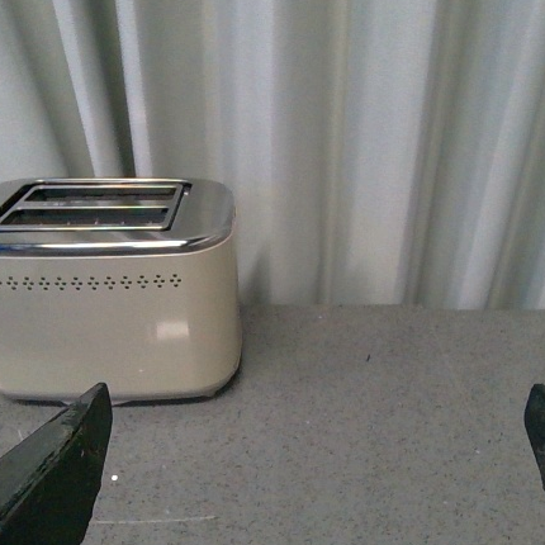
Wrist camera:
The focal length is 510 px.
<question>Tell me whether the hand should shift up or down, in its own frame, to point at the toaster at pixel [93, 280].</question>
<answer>In the gripper's frame, the vertical direction toward the toaster at pixel [93, 280] is down.</answer>
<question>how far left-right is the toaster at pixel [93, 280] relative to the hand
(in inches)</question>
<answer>For the toaster at pixel [93, 280]: 5.9 inches to the left.</answer>
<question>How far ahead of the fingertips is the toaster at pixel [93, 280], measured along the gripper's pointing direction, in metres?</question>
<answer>0.279 metres or so.</answer>
